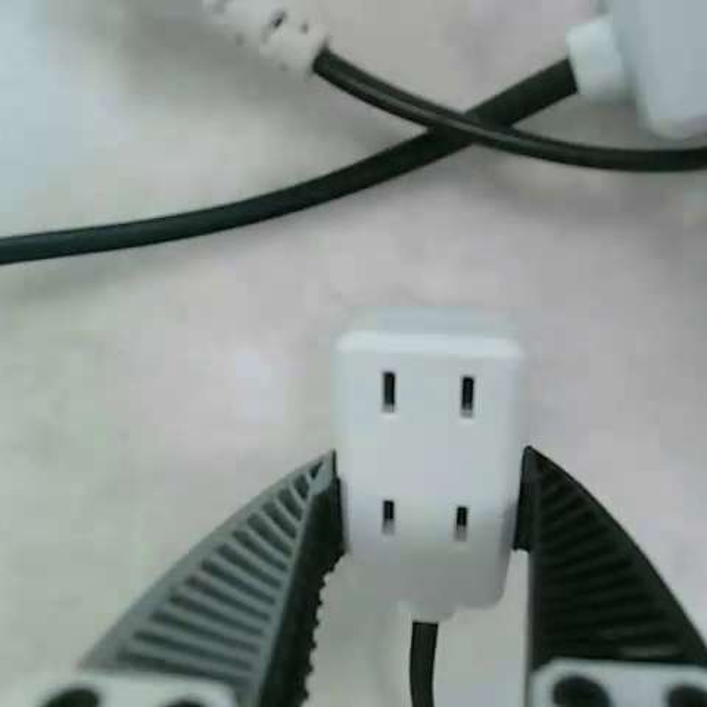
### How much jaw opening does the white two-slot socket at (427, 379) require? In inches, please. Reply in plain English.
My estimate is 1.2 inches.

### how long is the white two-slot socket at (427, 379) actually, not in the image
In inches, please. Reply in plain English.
Maybe 2.1 inches.

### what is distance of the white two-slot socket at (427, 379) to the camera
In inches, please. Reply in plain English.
Maybe 4.2 inches.

